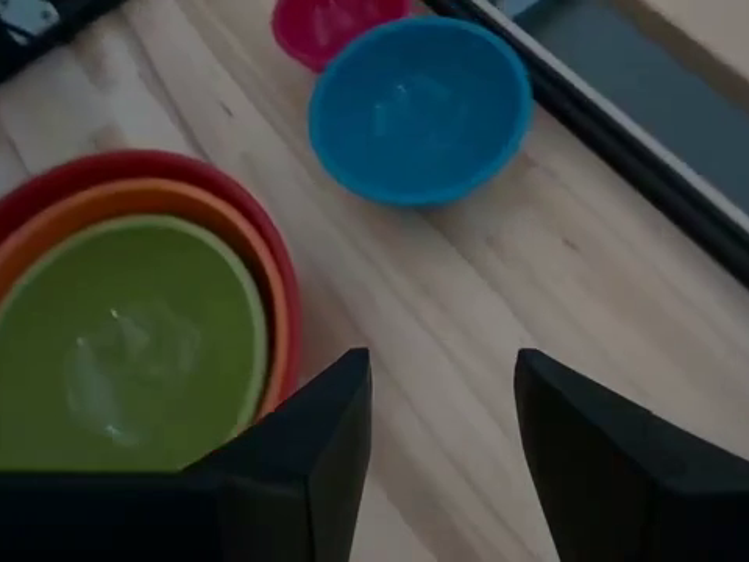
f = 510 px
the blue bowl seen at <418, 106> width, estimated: 0.153 metres
